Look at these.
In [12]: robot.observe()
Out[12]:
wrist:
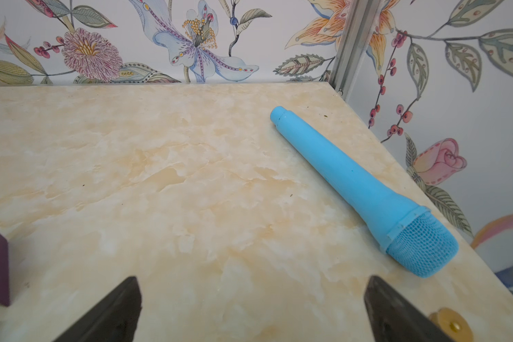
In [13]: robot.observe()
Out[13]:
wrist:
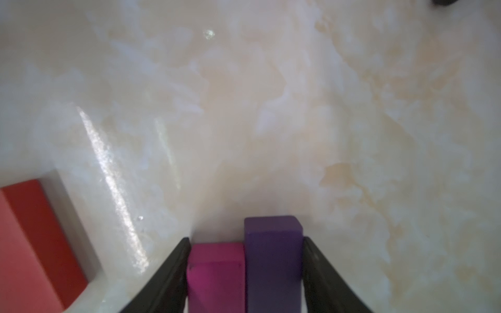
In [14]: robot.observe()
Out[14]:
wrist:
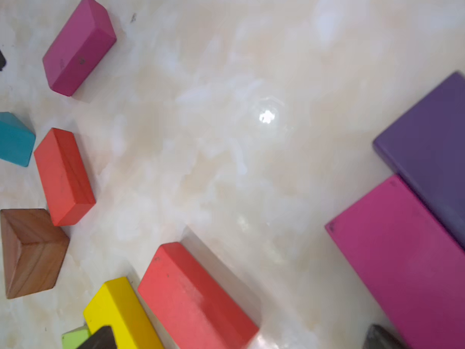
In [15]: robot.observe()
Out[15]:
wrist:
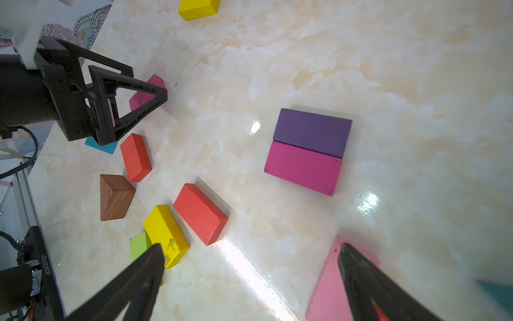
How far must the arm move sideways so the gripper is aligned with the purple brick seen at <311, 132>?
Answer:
Looks like 2.0 in right.
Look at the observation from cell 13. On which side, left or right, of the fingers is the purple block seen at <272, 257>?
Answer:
Pretty sure it's right.
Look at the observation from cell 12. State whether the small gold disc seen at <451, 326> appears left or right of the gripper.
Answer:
I'm going with right.
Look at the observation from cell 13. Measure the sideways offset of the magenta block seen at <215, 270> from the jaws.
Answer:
It's 0.6 in left.
